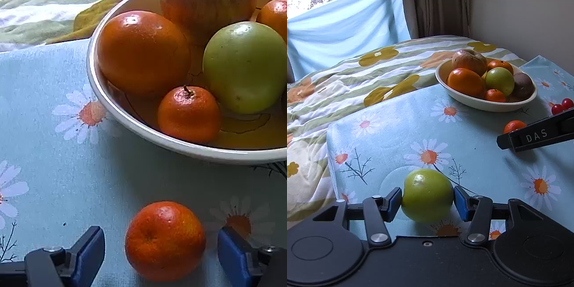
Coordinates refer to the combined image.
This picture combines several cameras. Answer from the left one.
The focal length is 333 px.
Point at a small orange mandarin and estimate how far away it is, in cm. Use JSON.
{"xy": [165, 241], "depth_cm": 14.4}
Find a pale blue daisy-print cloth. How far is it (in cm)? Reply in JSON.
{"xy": [30, 131], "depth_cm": 22.8}
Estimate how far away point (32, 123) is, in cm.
23.2
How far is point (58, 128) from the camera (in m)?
0.226
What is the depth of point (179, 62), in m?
0.193
